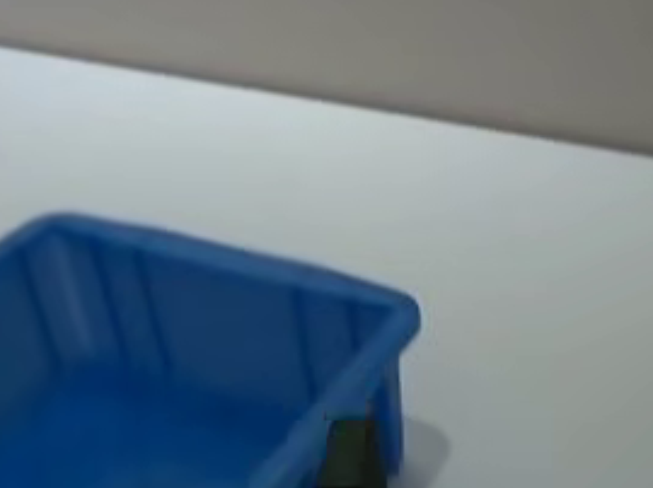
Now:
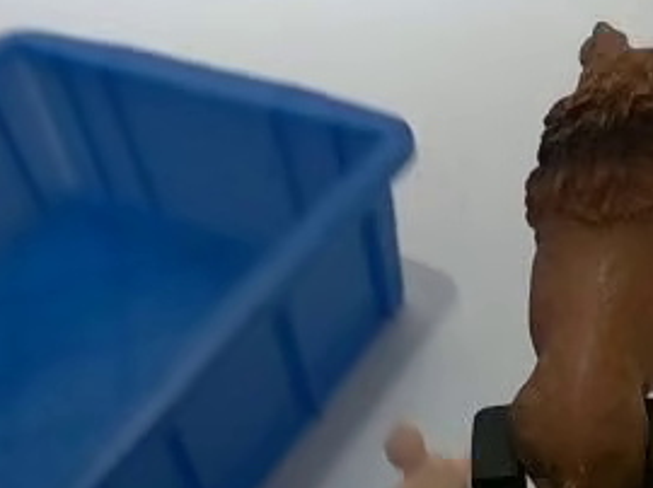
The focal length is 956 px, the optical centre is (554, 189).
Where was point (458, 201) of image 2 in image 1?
[447, 362]
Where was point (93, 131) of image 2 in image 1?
[117, 302]
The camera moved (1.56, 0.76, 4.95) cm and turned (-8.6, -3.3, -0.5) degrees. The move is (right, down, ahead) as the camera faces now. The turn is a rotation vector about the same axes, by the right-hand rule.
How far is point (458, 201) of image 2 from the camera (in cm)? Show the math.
Match in image 1: (447, 362)
Lens distortion: small
Corrected for the turn = (447, 362) rotated by (8.6, 3.3, 0.5) degrees = (503, 215)
Parallax in x = 503 - 458 = 45 px
Pixels from centre = 503 - 554 = -51 px
Depth = (focal length * move right - pixels from centre * move ahead) / parallax = (956 * 1.56 - (-51) * 4.95) / 45 = (1491.36 - (-252.45)) / 45 = 1743.81 / 45 = 38.8 cm
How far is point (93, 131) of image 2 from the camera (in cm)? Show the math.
Match in image 1: (117, 302)
Lens distortion: small
Corrected for the turn = (117, 302) rotated by (8.6, 3.3, 0.5) degrees = (184, 153)
Parallax in x = 184 - 93 = 91 px
Pixels from centre = 184 - 554 = -370 px
Depth = (focal length * move right - pixels from centre * move ahead) / parallax = (956 * 1.56 - (-370) * 4.95) / 91 = (1491.36 - (-1831.5)) / 91 = 3322.86 / 91 = 36.5 cm
